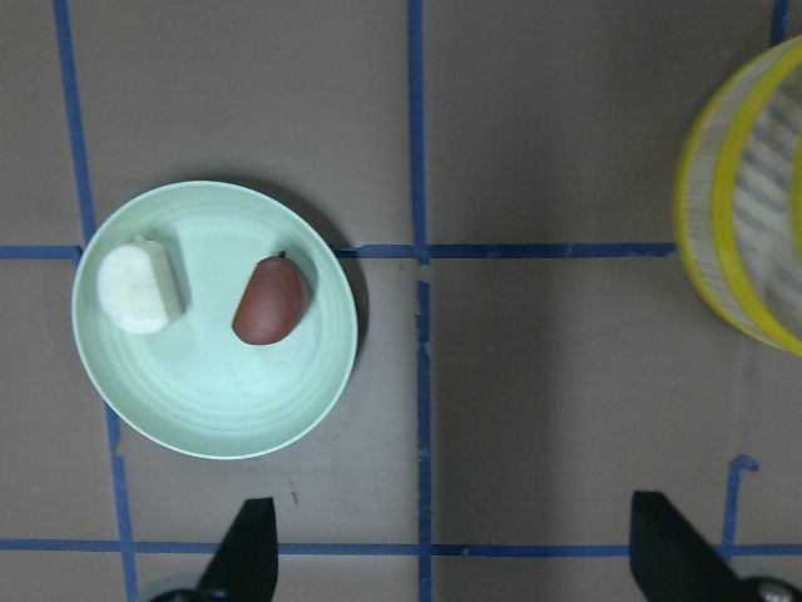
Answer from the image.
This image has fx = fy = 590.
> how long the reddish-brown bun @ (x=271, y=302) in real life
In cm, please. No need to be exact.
6 centimetres
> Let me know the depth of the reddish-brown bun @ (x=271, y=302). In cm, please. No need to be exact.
40 centimetres
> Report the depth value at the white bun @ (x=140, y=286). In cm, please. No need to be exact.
40 centimetres
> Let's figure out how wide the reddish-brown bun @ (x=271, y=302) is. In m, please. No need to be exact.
0.04 metres
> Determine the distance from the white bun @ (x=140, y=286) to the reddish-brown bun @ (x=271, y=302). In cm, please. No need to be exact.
9 centimetres
